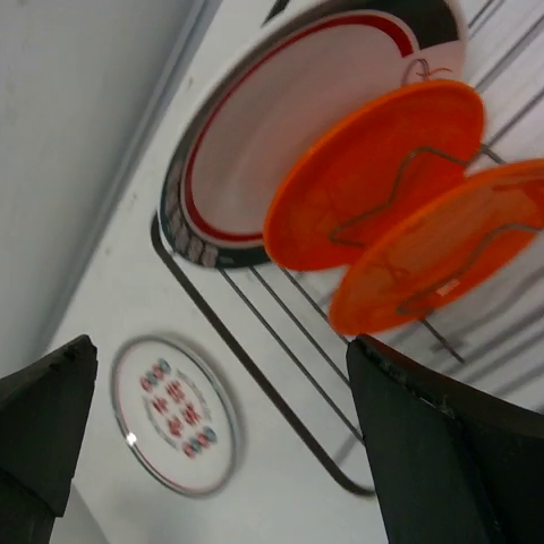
Q1. The red-rimmed white plate at pixel (x=278, y=125) stays put; if you carried the orange plates at pixel (x=374, y=170) there, would you move it right or left across the image?
(A) right
(B) left
A1. (B) left

Q2. Which direction, right or left, would a robot push the flat plate at pixel (x=173, y=414) to get it to the orange plates at pixel (x=374, y=170)?
(A) right
(B) left
A2. (A) right

Q3. Vertically in the image, from the flat plate at pixel (x=173, y=414) to the orange plates at pixel (x=374, y=170): up or down?
(A) down
(B) up
A3. (B) up

Q4. In the image, to move the flat plate at pixel (x=173, y=414) to the red-rimmed white plate at pixel (x=278, y=125), is the direction down or up?
(A) up
(B) down
A4. (A) up

Q5. Does the orange plates at pixel (x=374, y=170) have to move farther from or closer to the camera to get to the flat plate at pixel (x=173, y=414)?
(A) farther
(B) closer
A5. (A) farther

Q6. When the red-rimmed white plate at pixel (x=278, y=125) is moved over to the flat plate at pixel (x=173, y=414), does it end up farther from the camera or closer to it?
(A) farther
(B) closer
A6. (A) farther

